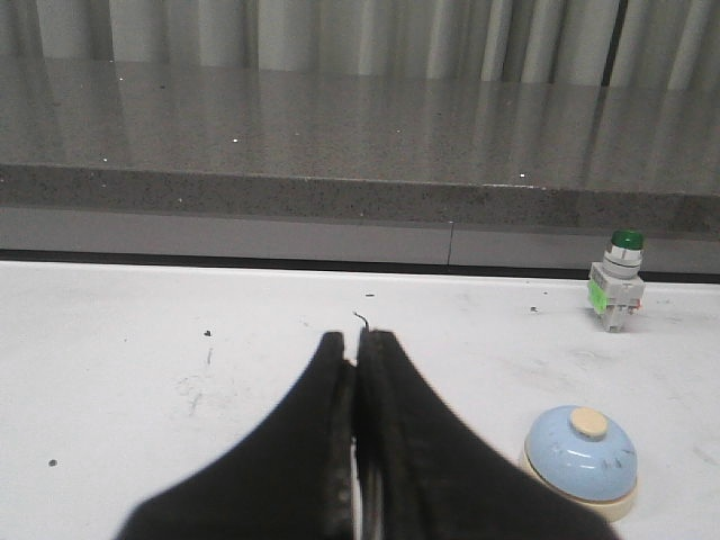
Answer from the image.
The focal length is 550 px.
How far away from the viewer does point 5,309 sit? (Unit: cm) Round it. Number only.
45
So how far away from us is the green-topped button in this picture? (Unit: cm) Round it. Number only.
45
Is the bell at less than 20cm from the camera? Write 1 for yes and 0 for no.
0
